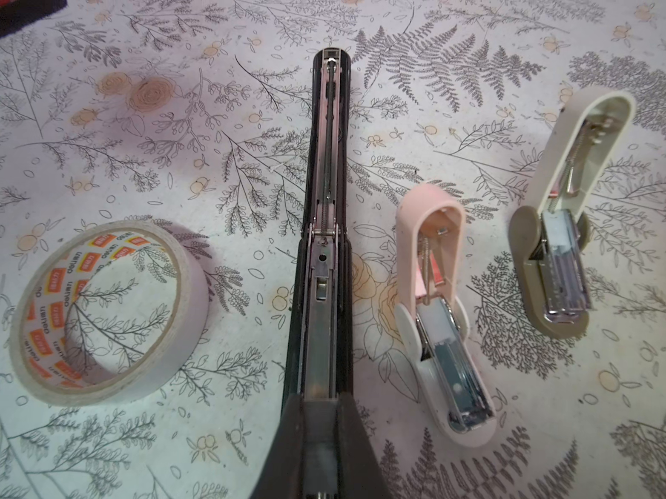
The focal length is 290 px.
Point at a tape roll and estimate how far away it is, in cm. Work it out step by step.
Pixel: (112, 305)
Edge pixels: (47, 260), (167, 380)
Span in the image = sqrt((167 - 47)^2 + (380 - 260)^2) = 170 px
Actual span ≈ 9.3 cm
Distance from the camera = focal length * actual span / span in the image = 290 * 9.3 / 170 = 15.9 cm
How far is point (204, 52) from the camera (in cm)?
26.1
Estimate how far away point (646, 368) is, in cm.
14.3
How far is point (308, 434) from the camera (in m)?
0.080
